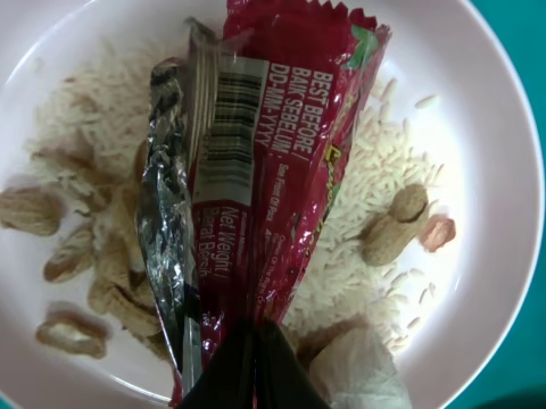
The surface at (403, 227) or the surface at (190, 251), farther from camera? The surface at (403, 227)
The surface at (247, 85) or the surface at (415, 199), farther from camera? The surface at (415, 199)
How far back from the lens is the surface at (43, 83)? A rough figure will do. 0.10 m
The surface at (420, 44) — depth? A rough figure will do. 0.10 m
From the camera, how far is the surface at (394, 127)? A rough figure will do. 0.11 m
